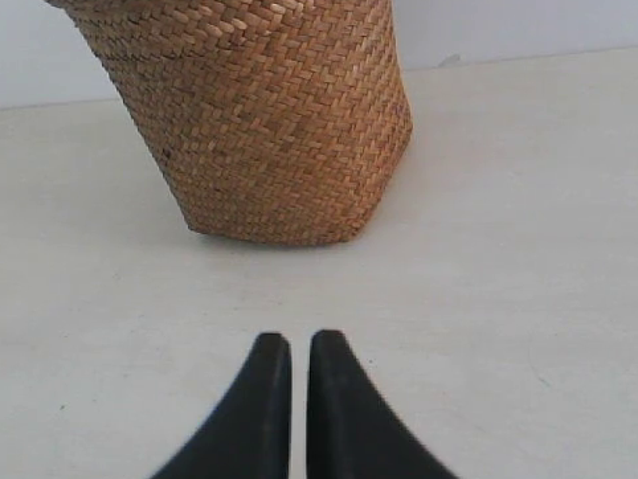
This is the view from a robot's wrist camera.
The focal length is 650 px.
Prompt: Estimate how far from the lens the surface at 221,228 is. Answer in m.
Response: Roughly 0.529 metres from the viewpoint.

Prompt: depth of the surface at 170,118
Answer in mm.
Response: 443 millimetres, roughly.

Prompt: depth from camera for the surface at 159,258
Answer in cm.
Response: The camera is 56.7 centimetres from the surface at 159,258.

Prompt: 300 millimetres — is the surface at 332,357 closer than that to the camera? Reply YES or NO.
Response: YES

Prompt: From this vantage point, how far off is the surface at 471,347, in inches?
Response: Estimated at 15.6 inches.

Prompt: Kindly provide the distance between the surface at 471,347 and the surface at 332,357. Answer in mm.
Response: It comes to 308 millimetres.

